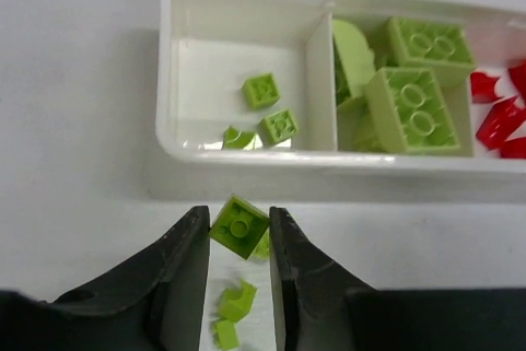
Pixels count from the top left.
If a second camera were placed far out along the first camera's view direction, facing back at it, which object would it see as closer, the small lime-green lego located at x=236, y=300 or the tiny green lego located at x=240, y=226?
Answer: the small lime-green lego
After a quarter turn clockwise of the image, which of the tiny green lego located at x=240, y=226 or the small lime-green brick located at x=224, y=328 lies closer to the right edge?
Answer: the tiny green lego
